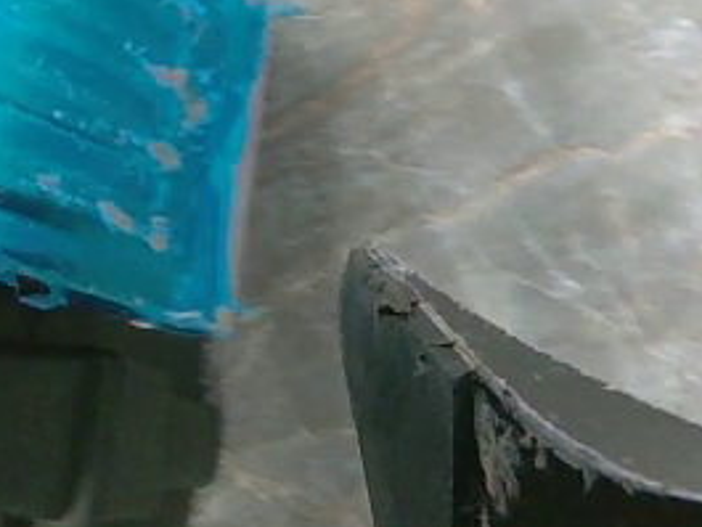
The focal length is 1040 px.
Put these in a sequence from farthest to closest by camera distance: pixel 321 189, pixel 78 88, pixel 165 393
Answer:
pixel 321 189 → pixel 165 393 → pixel 78 88

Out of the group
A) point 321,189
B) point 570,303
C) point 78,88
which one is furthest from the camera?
point 321,189

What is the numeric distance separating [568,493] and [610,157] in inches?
8.41

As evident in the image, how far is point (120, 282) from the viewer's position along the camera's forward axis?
16.8 centimetres

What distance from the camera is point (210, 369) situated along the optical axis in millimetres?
306

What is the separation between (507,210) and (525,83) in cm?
3.6

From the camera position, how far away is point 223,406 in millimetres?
302

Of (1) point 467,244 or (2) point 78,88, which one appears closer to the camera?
(2) point 78,88

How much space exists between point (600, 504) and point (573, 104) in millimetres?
226

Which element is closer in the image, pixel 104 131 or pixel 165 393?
pixel 104 131

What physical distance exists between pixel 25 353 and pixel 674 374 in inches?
6.09

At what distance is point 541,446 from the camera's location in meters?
0.085

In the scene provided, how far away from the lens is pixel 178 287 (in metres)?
0.180

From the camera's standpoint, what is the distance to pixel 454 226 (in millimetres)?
291

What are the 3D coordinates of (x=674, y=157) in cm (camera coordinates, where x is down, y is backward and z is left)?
(-2.7, -27.4, -7.8)

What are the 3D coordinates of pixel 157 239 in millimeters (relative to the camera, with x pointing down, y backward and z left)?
(-4, -176, 33)

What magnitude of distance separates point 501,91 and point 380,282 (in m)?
0.176

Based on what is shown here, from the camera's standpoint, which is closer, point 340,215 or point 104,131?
point 104,131

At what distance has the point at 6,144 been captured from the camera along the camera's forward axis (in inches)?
5.86

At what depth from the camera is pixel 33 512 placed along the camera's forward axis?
7.26 inches

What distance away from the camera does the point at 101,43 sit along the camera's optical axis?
166 millimetres

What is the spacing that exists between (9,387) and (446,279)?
0.138 meters

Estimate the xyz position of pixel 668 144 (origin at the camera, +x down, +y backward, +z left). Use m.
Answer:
(-0.031, -0.275, -0.077)
